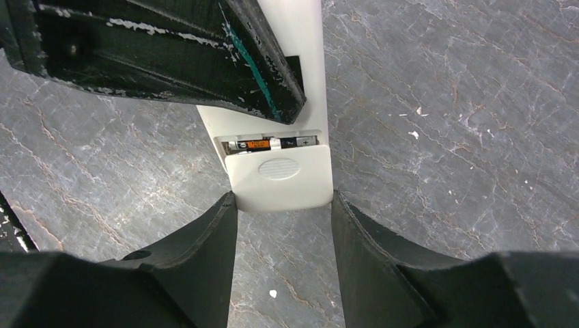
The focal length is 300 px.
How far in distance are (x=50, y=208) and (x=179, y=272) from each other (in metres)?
0.289

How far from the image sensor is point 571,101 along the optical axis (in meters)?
0.299

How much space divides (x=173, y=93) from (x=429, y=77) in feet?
0.916

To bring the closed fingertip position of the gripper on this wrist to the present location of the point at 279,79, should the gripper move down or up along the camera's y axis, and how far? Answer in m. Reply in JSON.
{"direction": "up", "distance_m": 0.046}

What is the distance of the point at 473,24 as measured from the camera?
30.8cm

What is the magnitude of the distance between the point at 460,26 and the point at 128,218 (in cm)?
38.5

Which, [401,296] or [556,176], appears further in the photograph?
[556,176]

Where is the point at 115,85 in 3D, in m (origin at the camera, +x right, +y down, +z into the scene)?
(-0.054, -0.024, 0.091)

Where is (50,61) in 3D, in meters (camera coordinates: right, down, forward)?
(-0.065, -0.028, 0.080)

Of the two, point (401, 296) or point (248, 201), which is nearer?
point (401, 296)

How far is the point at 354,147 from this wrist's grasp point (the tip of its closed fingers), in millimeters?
157

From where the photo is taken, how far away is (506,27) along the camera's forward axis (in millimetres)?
308

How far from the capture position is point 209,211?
0.377 ft

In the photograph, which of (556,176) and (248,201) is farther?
(556,176)

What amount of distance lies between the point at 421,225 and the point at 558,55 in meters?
0.234

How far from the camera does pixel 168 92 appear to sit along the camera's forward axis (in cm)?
9.7

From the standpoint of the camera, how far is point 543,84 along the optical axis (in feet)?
0.988

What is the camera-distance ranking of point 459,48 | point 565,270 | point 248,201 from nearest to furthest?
point 565,270 → point 248,201 → point 459,48

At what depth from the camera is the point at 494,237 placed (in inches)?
11.01

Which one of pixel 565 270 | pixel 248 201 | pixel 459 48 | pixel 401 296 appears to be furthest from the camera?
pixel 459 48

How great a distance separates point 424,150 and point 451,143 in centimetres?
2.9

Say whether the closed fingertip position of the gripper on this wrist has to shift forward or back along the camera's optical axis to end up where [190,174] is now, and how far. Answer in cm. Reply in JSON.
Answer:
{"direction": "forward", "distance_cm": 13.1}

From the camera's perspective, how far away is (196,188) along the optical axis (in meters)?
0.279

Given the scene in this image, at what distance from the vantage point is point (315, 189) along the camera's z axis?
0.142m

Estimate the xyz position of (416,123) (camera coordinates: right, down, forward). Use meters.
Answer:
(0.127, -0.041, 0.292)

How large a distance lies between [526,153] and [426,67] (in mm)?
131

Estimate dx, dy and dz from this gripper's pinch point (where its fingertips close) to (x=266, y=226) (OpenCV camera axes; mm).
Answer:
(-19, 41, 127)
